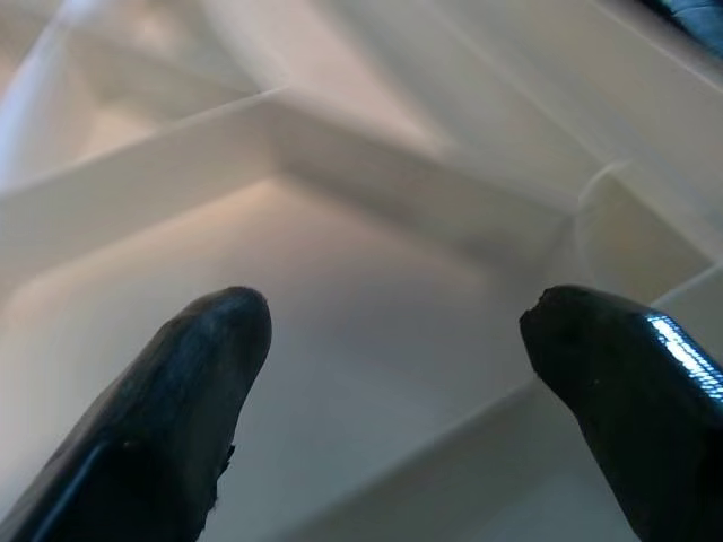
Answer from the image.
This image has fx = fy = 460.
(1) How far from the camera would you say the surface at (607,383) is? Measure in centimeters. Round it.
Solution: 8 cm.
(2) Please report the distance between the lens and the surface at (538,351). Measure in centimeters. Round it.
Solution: 10 cm.
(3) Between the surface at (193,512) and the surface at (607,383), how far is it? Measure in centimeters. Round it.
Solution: 7 cm.
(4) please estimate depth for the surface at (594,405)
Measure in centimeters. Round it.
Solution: 8 cm.
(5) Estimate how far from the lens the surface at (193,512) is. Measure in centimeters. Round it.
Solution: 7 cm.
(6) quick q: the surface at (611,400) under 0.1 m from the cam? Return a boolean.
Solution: True
